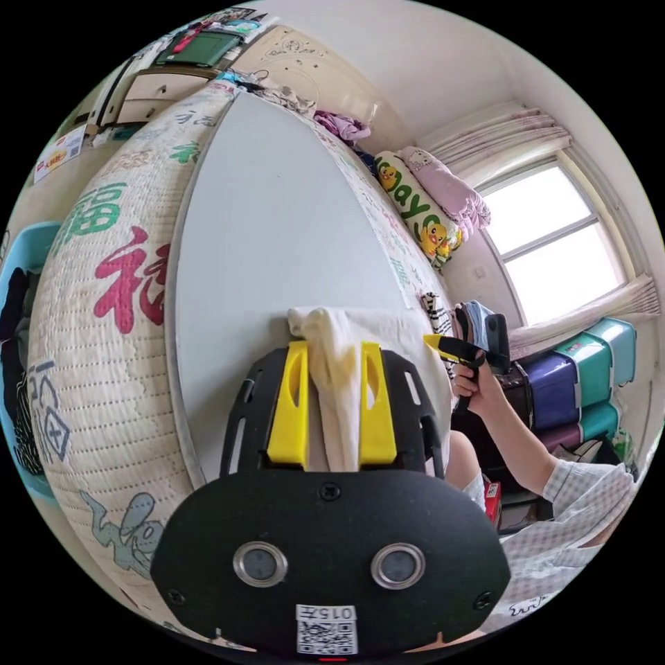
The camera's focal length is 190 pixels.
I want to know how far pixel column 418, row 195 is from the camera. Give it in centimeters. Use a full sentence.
The distance between the lens and pixel column 418, row 195 is 102.6 cm.
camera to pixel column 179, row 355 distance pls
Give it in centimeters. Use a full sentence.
From the lens, pixel column 179, row 355 is about 10.4 cm away.
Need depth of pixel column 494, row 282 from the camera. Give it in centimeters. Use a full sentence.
The distance from the camera to pixel column 494, row 282 is 127.3 cm.
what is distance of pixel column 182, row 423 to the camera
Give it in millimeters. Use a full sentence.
In camera coordinates, pixel column 182, row 423 has a depth of 93 mm.
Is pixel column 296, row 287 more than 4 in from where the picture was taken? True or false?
true
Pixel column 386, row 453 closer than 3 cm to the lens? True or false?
false
